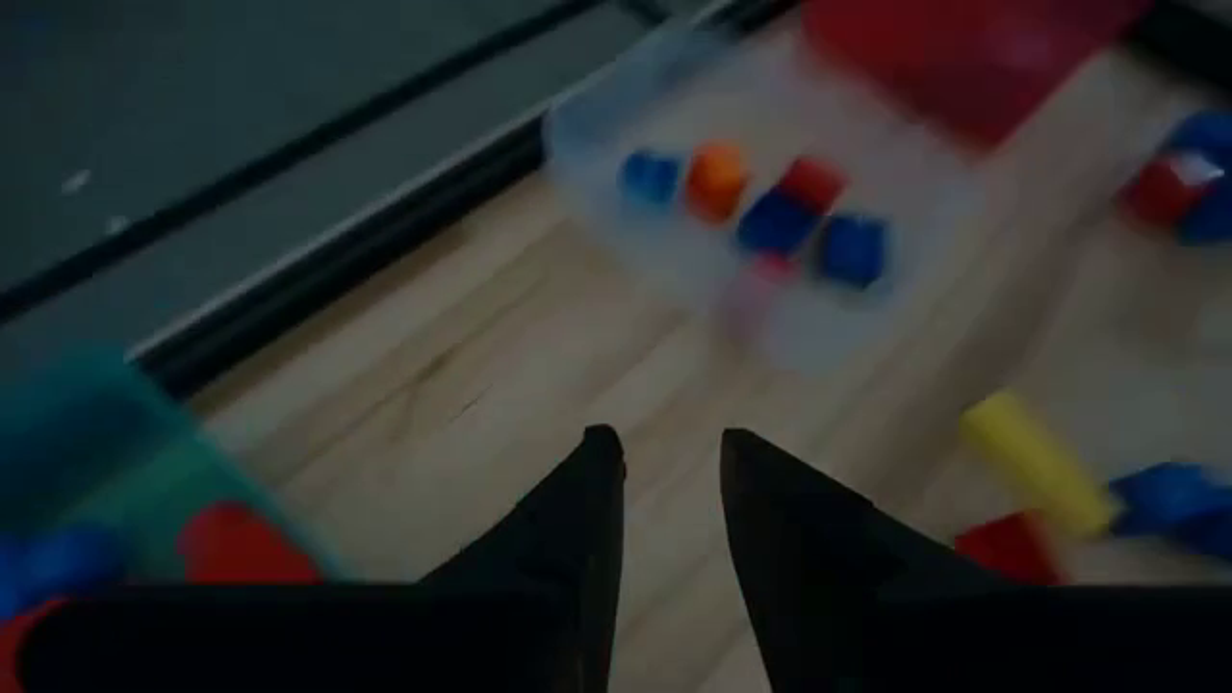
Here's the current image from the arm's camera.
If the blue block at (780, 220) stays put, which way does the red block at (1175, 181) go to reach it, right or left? left
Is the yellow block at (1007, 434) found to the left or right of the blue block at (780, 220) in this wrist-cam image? right
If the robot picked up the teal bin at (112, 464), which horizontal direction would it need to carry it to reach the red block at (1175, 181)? right
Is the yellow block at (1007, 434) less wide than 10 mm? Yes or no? no
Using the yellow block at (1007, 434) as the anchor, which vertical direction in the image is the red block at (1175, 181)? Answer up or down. up
